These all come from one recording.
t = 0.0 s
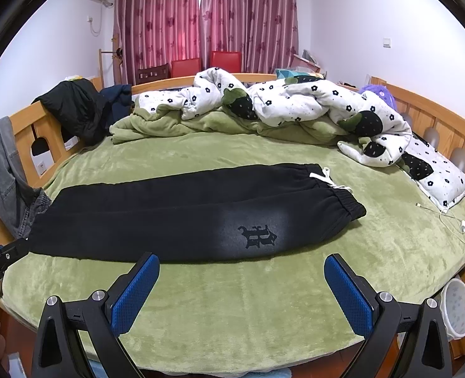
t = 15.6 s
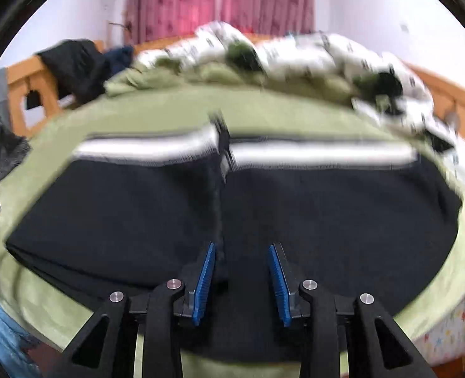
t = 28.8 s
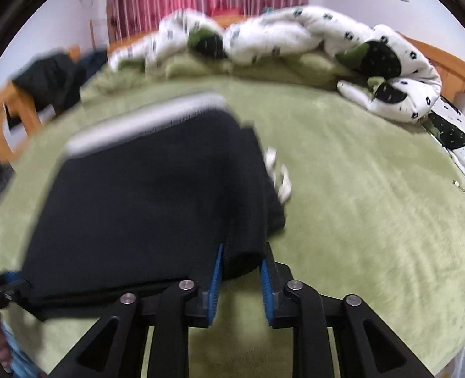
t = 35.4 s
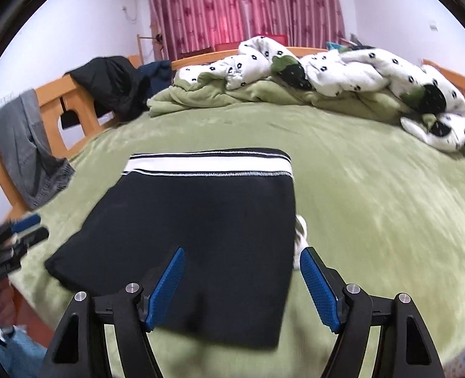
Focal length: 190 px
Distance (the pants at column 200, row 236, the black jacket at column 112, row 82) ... 98.1 centimetres
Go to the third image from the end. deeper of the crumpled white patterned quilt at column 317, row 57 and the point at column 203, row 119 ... the crumpled white patterned quilt at column 317, row 57
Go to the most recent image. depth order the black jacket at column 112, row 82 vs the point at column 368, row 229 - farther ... the black jacket at column 112, row 82
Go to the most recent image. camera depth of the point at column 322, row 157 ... 36.7 centimetres
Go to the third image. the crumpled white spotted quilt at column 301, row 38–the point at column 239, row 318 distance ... 63.4 centimetres
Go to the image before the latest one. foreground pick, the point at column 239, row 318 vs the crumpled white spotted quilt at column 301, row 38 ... the point at column 239, row 318
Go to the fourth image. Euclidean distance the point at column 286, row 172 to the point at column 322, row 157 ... 18.0 centimetres
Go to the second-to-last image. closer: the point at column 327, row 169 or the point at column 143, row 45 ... the point at column 327, row 169
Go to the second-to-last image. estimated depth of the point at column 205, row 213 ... 15.5 centimetres
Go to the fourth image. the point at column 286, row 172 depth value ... 23.9 centimetres
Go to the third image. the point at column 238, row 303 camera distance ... 13.3 centimetres
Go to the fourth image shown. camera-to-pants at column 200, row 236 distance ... 19.4 centimetres
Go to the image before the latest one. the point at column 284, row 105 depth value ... 39.8 centimetres
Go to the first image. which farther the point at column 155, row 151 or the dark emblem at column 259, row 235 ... the point at column 155, row 151
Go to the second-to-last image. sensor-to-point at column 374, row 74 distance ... 36.7 centimetres
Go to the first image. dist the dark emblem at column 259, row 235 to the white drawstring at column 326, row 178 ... 26.9 centimetres
